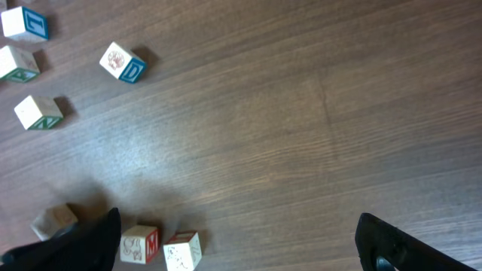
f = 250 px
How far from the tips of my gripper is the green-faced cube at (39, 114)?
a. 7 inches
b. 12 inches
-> b
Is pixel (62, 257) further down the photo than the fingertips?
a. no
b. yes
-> b
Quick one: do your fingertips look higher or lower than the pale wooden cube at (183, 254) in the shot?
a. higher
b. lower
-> a
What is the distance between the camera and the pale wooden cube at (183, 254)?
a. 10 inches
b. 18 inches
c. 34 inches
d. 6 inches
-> a
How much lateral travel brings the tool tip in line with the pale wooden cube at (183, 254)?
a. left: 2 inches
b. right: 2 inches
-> a
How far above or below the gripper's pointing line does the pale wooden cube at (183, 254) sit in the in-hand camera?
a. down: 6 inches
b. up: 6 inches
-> a
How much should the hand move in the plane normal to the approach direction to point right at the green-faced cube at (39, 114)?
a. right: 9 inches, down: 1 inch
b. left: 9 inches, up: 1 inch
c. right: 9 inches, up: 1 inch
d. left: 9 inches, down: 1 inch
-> d
